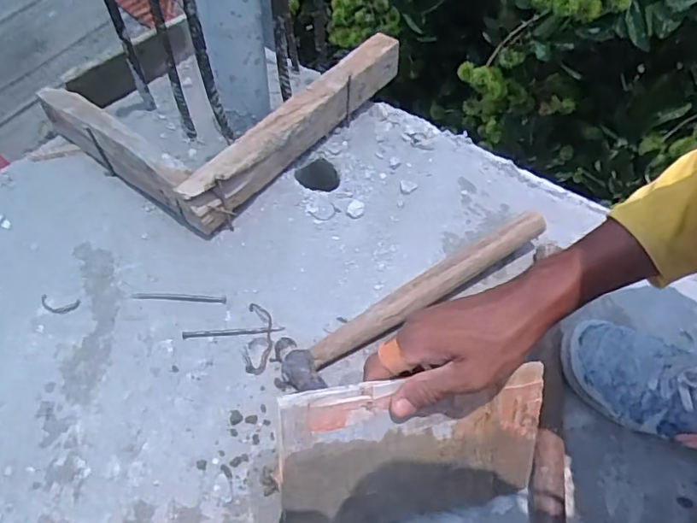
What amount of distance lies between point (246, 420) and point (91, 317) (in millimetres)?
208

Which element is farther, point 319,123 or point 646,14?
point 646,14

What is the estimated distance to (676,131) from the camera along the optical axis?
3.927 ft

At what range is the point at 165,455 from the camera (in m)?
0.522

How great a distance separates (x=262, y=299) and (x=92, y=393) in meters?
0.192

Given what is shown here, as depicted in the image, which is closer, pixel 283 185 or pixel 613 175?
pixel 283 185

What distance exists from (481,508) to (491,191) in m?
0.385

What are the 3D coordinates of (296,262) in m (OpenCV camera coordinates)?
(-0.060, 0.001, 0.653)

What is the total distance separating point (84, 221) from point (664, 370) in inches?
25.36

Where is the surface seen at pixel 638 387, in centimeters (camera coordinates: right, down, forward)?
(27.1, 11.8, 52.6)

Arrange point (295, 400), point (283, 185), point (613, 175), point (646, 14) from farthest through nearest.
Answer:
point (613, 175) → point (646, 14) → point (283, 185) → point (295, 400)

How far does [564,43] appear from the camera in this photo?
1183 mm

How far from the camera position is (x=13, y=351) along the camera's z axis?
579mm

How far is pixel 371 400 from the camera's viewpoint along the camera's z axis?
42.9 cm

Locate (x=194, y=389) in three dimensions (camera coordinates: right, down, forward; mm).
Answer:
(-154, 127, 560)

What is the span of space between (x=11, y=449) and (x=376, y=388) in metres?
0.354

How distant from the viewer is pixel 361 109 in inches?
31.44

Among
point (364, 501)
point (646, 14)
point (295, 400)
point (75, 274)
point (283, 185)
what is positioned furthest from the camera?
point (646, 14)

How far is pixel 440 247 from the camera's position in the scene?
2.186 feet

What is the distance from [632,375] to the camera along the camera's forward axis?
1.752 ft

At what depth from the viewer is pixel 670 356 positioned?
54.5 cm

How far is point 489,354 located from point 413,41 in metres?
1.409

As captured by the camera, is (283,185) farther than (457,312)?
Yes
